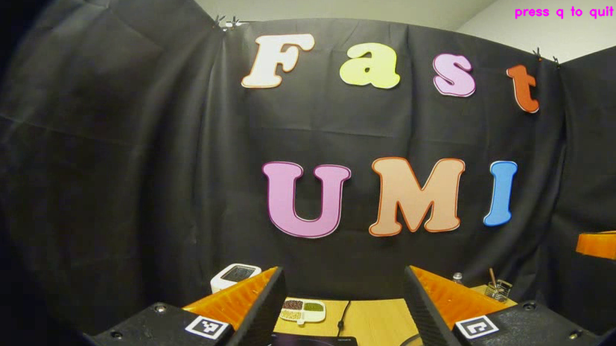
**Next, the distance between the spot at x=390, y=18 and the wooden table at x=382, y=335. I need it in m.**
~2.438 meters

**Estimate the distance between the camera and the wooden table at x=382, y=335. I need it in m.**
~0.545 meters

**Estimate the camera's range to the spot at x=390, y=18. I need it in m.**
~1.599 meters

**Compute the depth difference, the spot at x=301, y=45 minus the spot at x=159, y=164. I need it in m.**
~0.153 meters

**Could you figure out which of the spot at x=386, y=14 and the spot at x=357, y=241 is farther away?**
The spot at x=386, y=14

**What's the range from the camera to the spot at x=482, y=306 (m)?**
~0.073 meters

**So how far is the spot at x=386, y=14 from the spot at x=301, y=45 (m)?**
~1.376 meters

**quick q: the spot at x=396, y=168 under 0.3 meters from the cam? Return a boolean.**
False

